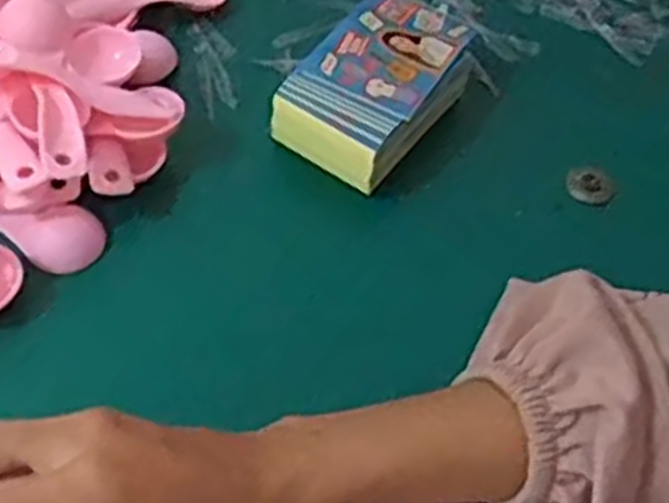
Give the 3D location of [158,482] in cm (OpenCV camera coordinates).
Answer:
(-5.7, 7.4, 31.5)

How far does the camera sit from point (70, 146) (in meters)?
0.423

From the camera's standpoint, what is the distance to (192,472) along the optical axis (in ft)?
1.065

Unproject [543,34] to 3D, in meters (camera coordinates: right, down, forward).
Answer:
(0.119, -0.124, 0.547)

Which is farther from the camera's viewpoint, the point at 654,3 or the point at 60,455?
the point at 654,3

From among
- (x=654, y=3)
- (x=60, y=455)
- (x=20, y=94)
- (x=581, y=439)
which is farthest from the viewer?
(x=654, y=3)

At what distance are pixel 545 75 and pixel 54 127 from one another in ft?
0.893

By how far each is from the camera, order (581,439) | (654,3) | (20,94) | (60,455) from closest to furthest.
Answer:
(60,455) < (581,439) < (20,94) < (654,3)

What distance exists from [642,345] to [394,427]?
98mm

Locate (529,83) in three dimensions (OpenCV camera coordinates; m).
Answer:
(0.108, -0.094, 0.535)

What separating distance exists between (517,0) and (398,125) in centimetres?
16.2

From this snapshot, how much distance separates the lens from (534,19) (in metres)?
0.556

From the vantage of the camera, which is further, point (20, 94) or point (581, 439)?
point (20, 94)

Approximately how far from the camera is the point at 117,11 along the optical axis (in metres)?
0.515

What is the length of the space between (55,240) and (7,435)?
0.136m

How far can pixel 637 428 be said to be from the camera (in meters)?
0.346

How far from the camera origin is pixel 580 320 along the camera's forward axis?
14.50 inches

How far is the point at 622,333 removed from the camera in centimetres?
36.6

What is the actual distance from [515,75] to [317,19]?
11.9cm

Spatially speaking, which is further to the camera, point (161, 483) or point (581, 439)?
point (581, 439)

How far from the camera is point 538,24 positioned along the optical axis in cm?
55.3

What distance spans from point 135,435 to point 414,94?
224 mm

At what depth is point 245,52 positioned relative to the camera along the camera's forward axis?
1.754ft
